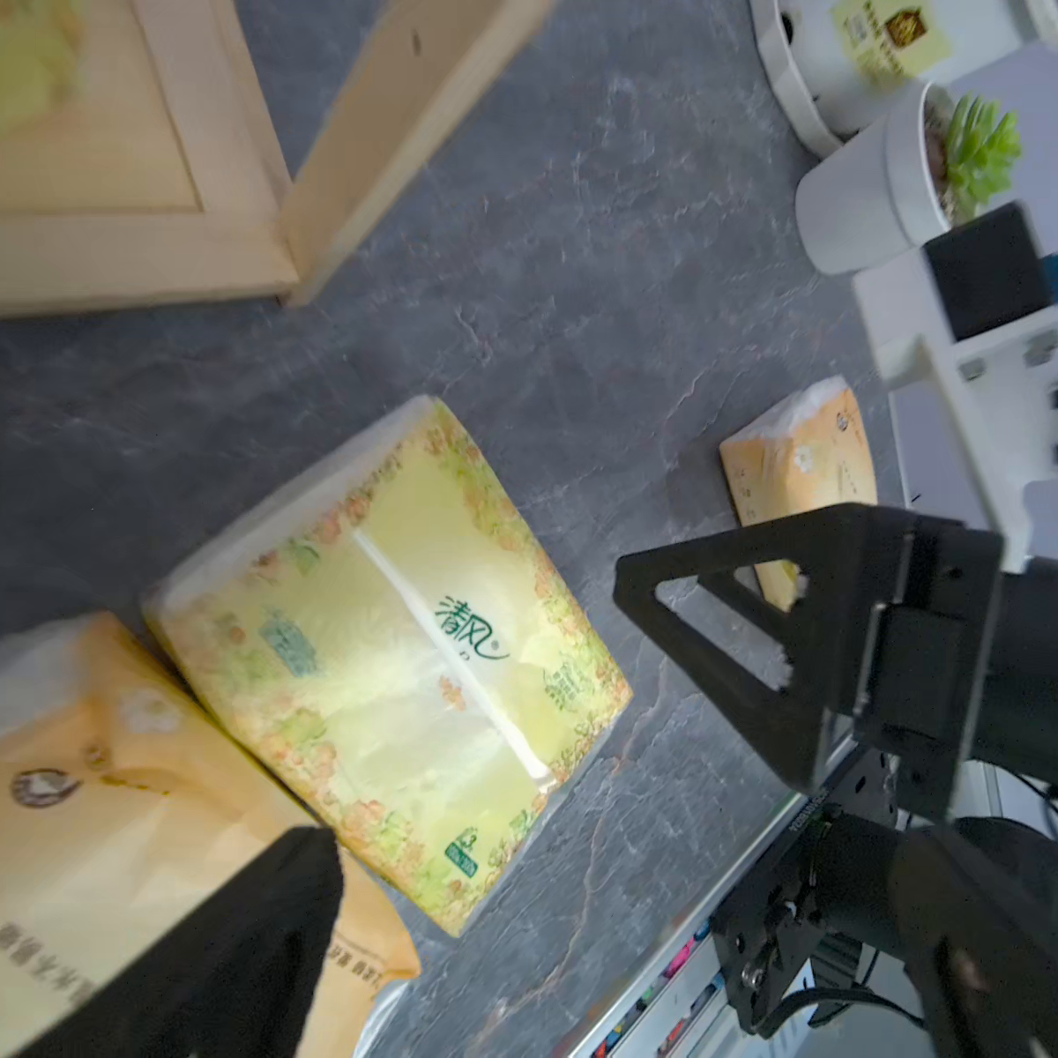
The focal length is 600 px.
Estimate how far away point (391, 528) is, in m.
0.173
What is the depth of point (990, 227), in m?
0.159
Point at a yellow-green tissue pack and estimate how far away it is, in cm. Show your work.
Location: (378, 633)
Edges: (278, 492), (533, 825)
Span in pixels = √((533 − 278)² + (825 − 492)²) = 419 px
Actual span ≈ 12.6 cm
Distance from the camera = focal length × actual span / span in pixels = 600 × 12.6 / 419 = 18.0 cm
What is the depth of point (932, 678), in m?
0.134
